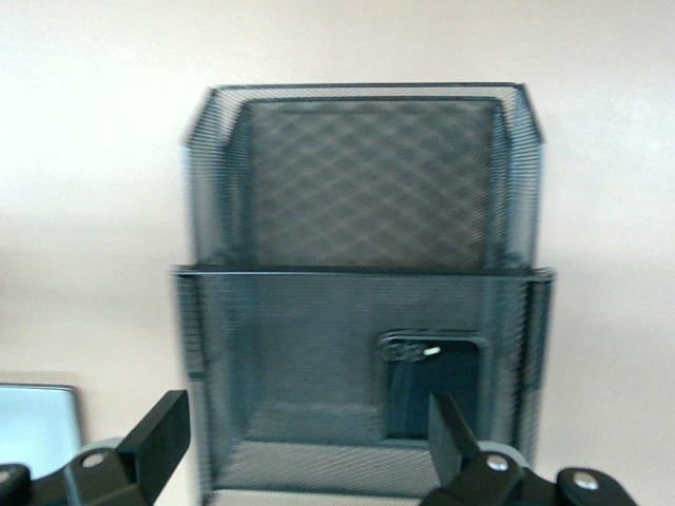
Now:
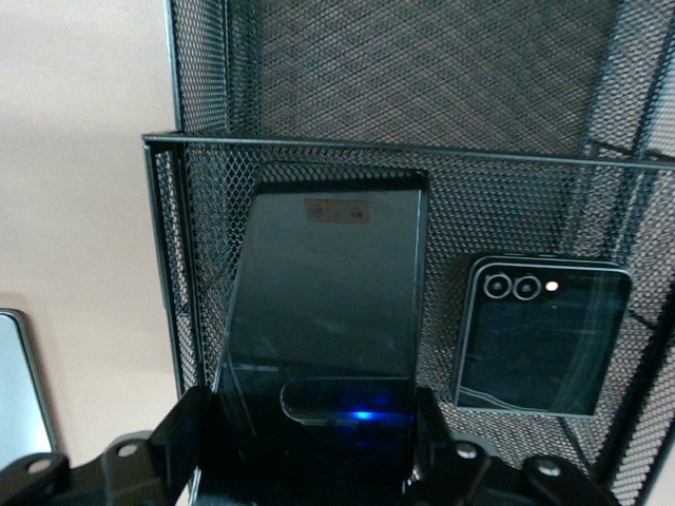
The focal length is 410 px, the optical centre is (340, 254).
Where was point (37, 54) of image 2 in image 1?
[105, 203]
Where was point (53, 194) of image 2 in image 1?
[107, 296]
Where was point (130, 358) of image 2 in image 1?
hidden
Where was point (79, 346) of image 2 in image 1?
[117, 415]
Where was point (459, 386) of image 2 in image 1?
[383, 424]
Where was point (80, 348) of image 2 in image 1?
[118, 416]
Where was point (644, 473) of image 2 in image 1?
hidden
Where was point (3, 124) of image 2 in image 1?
[78, 250]
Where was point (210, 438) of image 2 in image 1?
moved
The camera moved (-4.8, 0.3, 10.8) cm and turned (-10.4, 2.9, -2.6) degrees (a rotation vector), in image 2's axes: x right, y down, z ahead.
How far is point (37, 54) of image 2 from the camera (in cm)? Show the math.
Match in image 1: (105, 203)
Lens distortion: small
Corrected for the turn = (105, 203) rotated by (10.4, -2.9, 2.6) degrees = (70, 110)
Shift in y = 110 - 54 = 56 px
Pixels from centre = 110 - 254 = -144 px
Depth = (focal length * move down - pixels from centre * move ahead) / shift = (410 * 0.3 - (-144) * 10.8) / 56 = (123 - (-1555.2)) / 56 = 1678.2 / 56 = 30.0 cm
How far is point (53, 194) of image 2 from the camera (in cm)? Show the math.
Match in image 1: (107, 296)
Lens distortion: small
Corrected for the turn = (107, 296) rotated by (10.4, -2.9, 2.6) degrees = (79, 210)
Shift in x = 79 - 53 = 26 px
Pixels from centre = 79 - 340 = -261 px
Depth = (focal length * move right - pixels from centre * move ahead) / shift = (410 * (-4.8) - (-261) * 10.8) / 26 = (-1968 - (-2818.8)) / 26 = 850.8 / 26 = 32.7 cm
